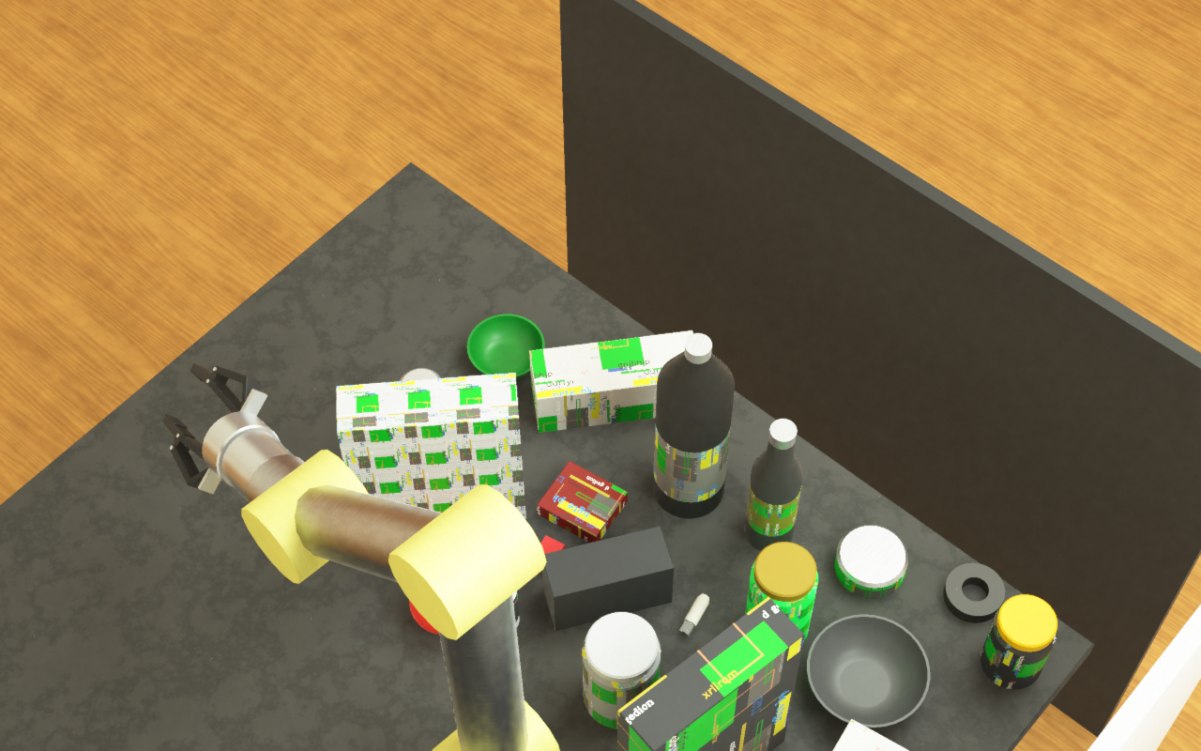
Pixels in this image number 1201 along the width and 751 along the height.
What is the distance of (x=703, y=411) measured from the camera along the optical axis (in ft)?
6.95

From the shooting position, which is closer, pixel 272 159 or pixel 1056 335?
pixel 1056 335

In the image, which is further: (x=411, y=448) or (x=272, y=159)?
(x=272, y=159)

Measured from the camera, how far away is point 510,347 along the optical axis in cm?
245.1

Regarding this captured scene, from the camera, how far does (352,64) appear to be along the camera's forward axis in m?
3.87

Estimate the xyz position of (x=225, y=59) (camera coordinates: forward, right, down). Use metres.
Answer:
(3.877, -0.765, -0.644)

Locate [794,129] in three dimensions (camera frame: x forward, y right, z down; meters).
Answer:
(2.532, 0.258, -0.328)

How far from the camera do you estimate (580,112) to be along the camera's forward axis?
2883 millimetres

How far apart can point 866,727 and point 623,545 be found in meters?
0.34

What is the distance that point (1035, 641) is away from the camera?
2099 mm

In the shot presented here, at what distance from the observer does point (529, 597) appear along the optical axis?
88.89 inches

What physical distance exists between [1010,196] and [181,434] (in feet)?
6.84

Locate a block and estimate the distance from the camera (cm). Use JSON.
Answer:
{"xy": [608, 577], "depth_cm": 217.3}

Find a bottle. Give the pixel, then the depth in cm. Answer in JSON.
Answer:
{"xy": [692, 430], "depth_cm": 214.7}

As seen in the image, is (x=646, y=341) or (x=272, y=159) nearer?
(x=646, y=341)

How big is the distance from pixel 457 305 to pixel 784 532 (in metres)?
0.55

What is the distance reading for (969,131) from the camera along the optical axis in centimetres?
376.3

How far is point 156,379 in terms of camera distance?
243.1 centimetres

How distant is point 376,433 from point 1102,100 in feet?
7.37
